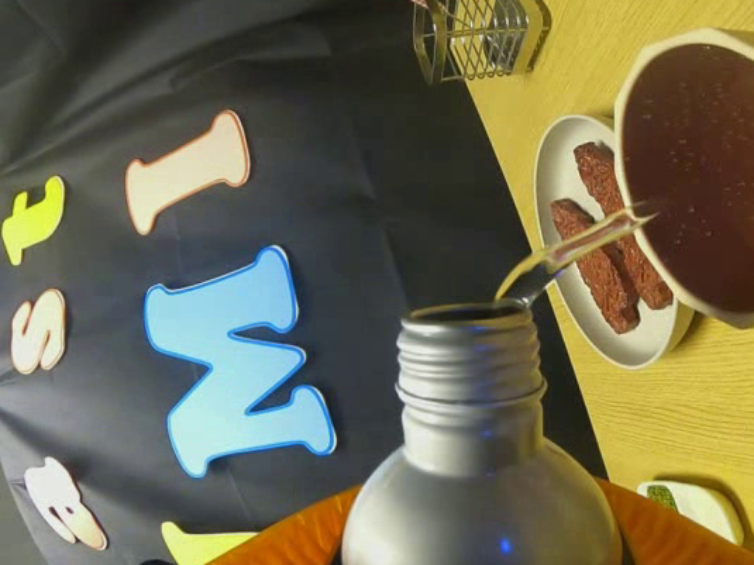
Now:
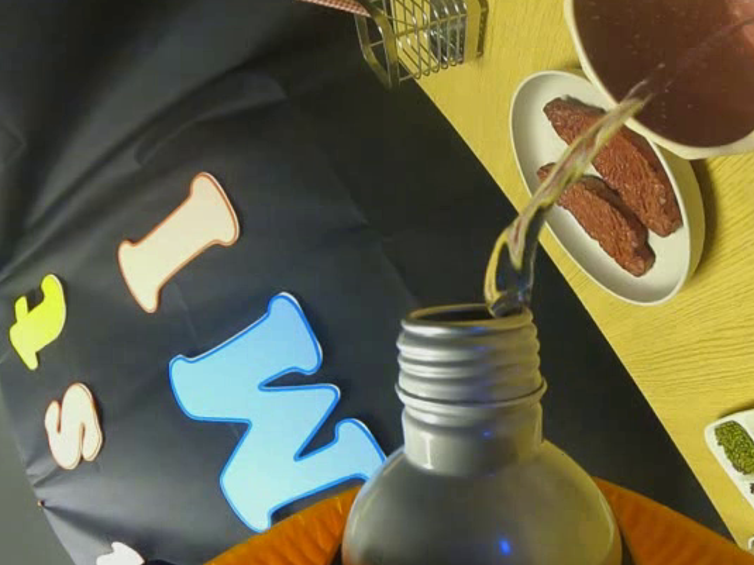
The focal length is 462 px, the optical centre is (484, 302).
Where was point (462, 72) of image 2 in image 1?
[507, 84]
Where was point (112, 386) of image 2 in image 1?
[86, 300]
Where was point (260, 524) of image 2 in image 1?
[198, 473]
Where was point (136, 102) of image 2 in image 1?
[184, 27]
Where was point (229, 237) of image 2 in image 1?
[236, 179]
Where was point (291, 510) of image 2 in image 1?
[227, 461]
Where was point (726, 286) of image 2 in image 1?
[696, 371]
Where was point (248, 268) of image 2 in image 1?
[248, 214]
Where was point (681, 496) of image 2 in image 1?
hidden
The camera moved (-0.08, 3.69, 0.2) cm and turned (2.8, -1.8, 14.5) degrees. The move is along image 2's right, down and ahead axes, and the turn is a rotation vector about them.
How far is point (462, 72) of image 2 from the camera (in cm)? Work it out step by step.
In image 1: (507, 84)
Lens distortion: too large to triangulate
Depth ≈ 44.7 cm
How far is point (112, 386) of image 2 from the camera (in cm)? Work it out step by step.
In image 1: (86, 300)
Lens distortion: too large to triangulate
Depth ≈ 63.3 cm
